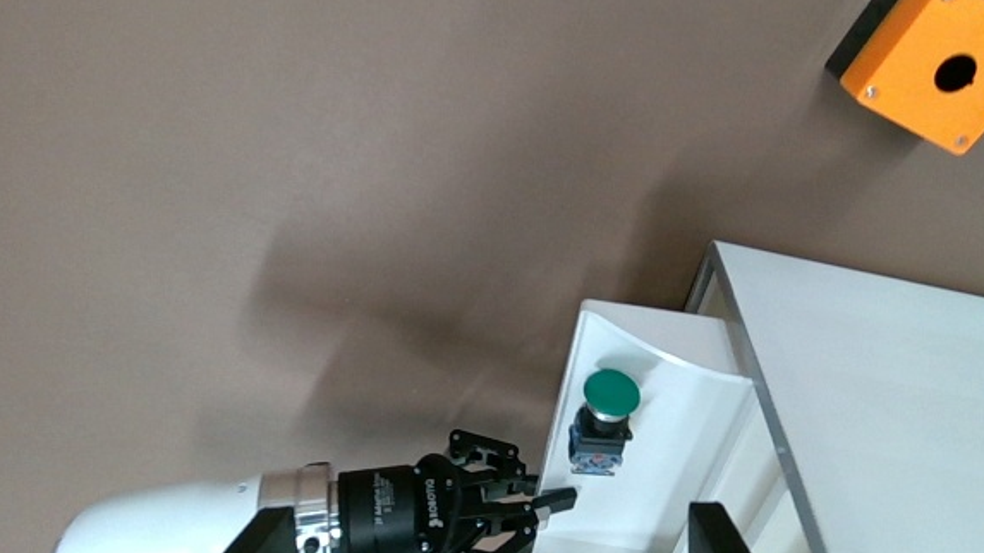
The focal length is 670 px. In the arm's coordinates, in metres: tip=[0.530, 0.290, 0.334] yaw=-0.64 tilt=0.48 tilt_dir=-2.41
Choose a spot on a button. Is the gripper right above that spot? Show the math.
Button: pixel (605, 406)
Going straight down, the gripper lands at: (565, 86)
Error right in the picture ≈ 0.036 m
Error up in the picture ≈ -0.177 m
Picture right, in the arm's axes = (cos(yaw), sin(yaw)) = (cos(-0.64), sin(-0.64)) = (0.802, -0.597)
Picture up, in the arm's axes = (-sin(yaw), cos(yaw)) = (0.597, 0.802)
Move = error right × picture right + error up × picture up = 0.036 × (0.802, -0.597) + (-0.177) × (0.597, 0.802) = (-0.077, -0.163) m
Target = tip + move = (0.530, 0.290) + (-0.077, -0.163) = (0.453, 0.127) m
Distance to move = √((-0.077)² + (-0.163)²) = 0.180 m
Lined up (within 0.02 m)? 0.180 ≥ 0.02, so no
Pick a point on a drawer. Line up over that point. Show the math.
Drawer: pixel (672, 504)
Going straight down, the gripper lands at: (565, 86)
Error right in the picture ≈ 0.096 m
Error up in the picture ≈ -0.313 m
Picture right, in the arm's axes = (cos(yaw), sin(yaw)) = (cos(-0.64), sin(-0.64)) = (0.802, -0.597)
Picture up, in the arm's axes = (-sin(yaw), cos(yaw)) = (0.597, 0.802)
Move = error right × picture right + error up × picture up = 0.096 × (0.802, -0.597) + (-0.313) × (0.597, 0.802) = (-0.110, -0.308) m
Target = tip + move = (0.530, 0.290) + (-0.110, -0.308) = (0.420, -0.018) m
Distance to move = √((-0.110)² + (-0.308)²) = 0.327 m
Lined up before moving (within 0.02 m)? 0.327 ≥ 0.02, so no
